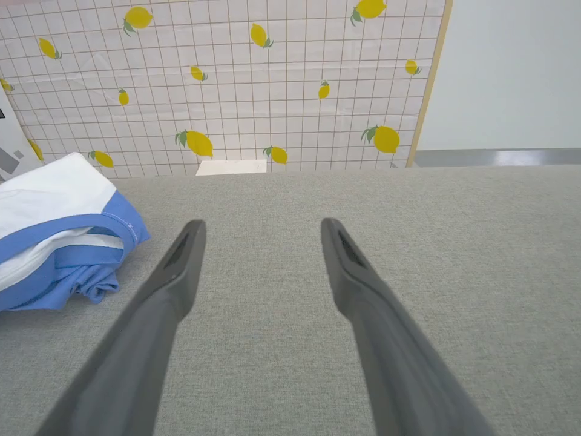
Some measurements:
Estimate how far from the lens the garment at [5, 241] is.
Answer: 19.2 cm
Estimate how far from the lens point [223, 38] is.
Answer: 73.7 cm
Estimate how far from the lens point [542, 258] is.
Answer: 30.7 cm
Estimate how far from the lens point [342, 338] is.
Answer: 23.2 cm
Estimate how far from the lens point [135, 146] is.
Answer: 89.4 cm
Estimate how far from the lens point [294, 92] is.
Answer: 83.9 cm
